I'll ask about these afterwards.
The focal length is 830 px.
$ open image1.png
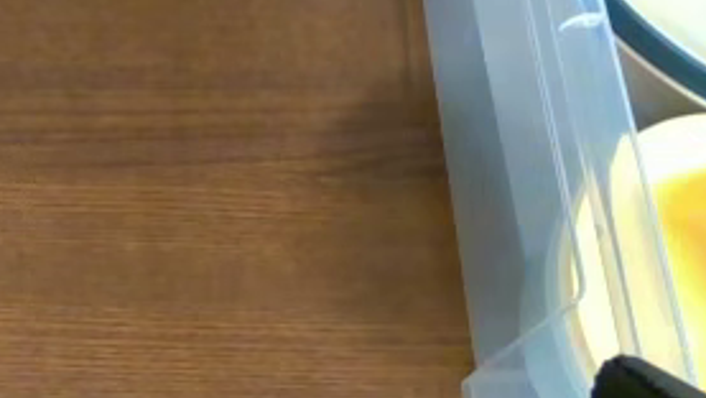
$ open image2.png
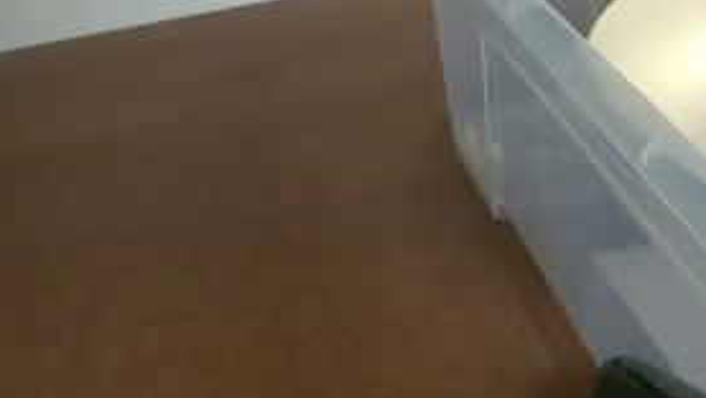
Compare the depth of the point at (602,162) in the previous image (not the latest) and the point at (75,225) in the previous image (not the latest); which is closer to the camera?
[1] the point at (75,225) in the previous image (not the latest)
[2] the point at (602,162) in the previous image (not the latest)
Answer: 2
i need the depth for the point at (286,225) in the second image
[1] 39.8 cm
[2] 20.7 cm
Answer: 1
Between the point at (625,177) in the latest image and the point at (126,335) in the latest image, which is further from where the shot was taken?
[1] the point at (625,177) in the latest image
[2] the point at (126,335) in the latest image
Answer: 2
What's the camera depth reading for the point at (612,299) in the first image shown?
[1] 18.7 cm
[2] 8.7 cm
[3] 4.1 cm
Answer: 1
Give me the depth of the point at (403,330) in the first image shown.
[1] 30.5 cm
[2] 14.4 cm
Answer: 1
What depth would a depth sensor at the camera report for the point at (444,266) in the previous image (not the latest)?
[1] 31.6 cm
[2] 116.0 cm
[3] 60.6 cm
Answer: 1
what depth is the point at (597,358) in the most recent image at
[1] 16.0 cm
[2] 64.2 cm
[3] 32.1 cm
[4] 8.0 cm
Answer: 3
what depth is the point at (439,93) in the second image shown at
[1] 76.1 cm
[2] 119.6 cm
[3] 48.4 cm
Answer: 3
